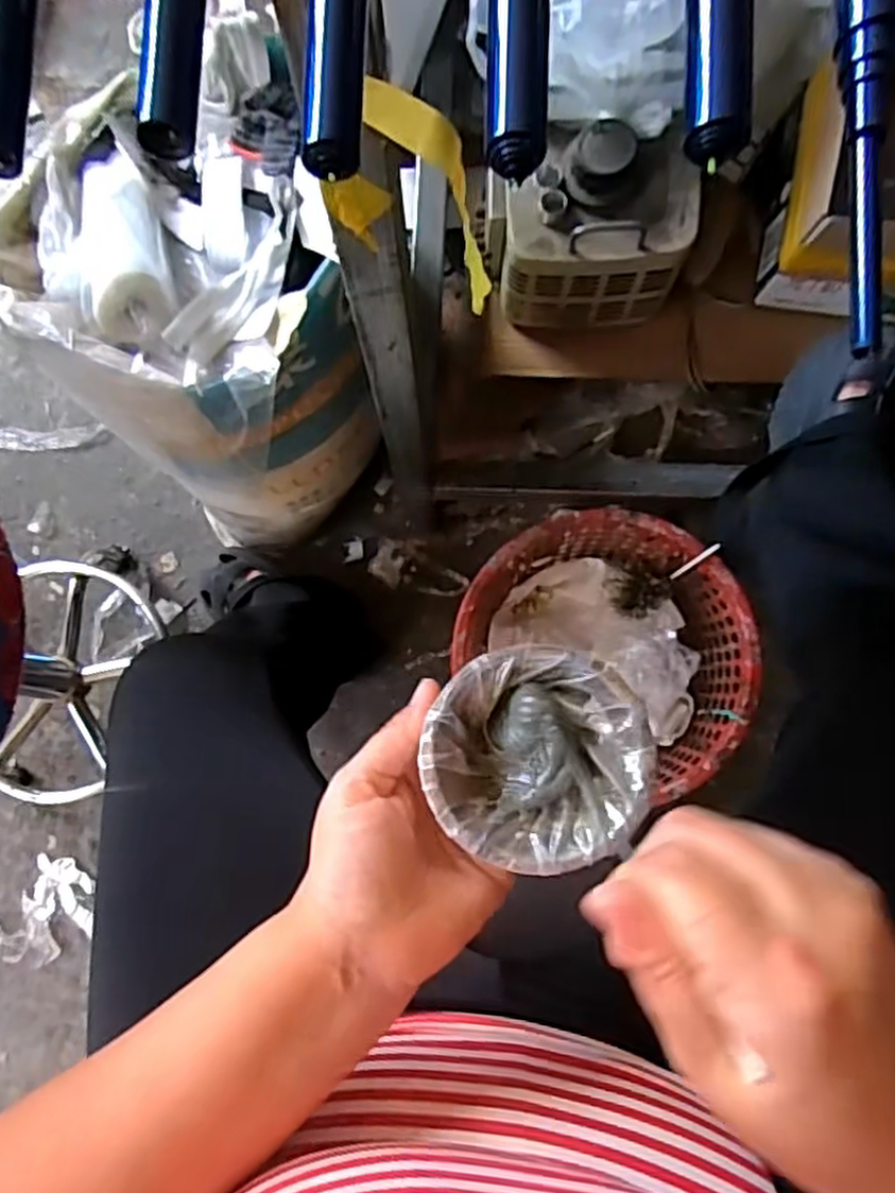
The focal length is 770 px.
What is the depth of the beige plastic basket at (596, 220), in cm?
82.0
